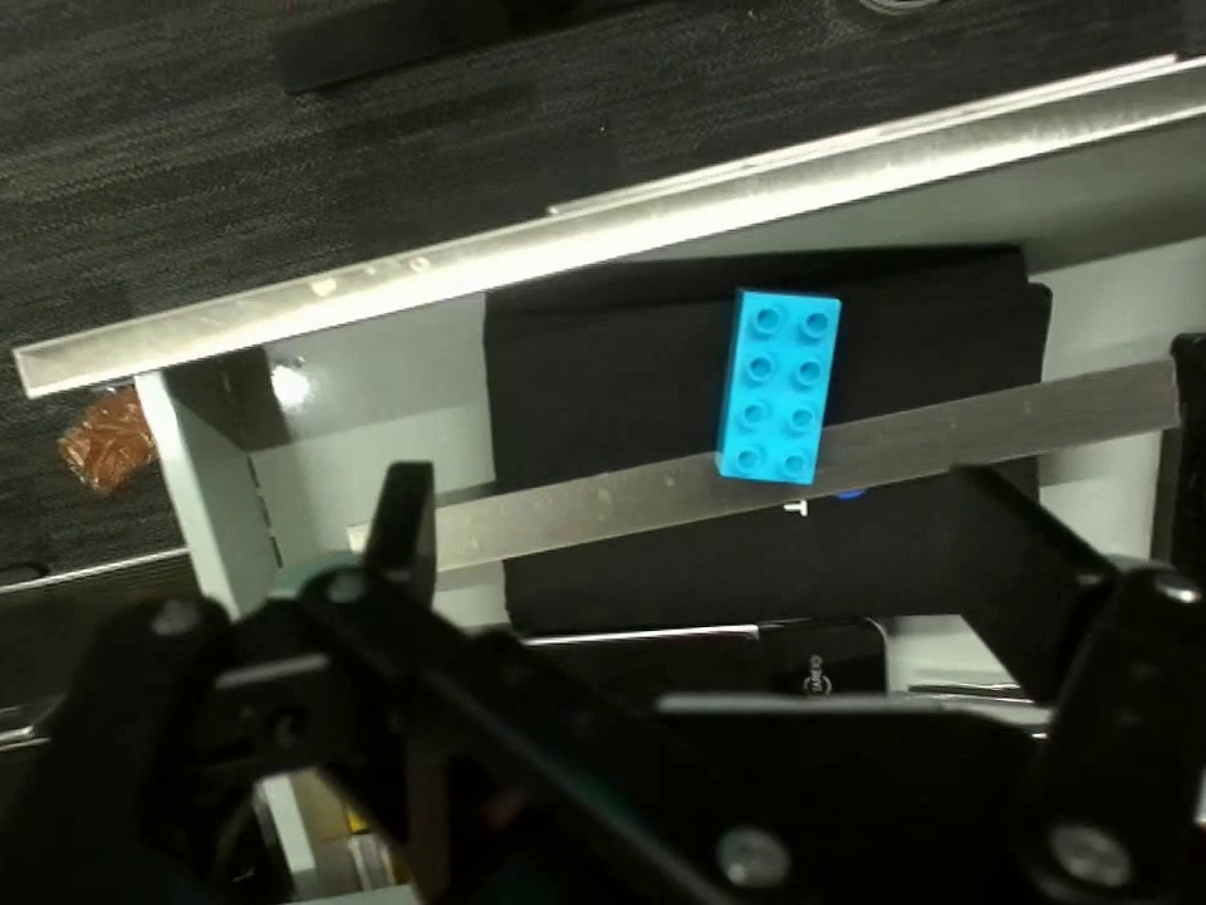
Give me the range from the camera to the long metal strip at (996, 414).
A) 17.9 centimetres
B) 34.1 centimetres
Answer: B)
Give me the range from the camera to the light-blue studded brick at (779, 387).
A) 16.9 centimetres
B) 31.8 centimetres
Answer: B)
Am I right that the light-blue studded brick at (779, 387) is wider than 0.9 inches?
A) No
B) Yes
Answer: B)
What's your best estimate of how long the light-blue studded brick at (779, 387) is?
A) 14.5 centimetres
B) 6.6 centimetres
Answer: B)
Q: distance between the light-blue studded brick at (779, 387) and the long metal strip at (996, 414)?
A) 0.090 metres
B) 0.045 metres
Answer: A)
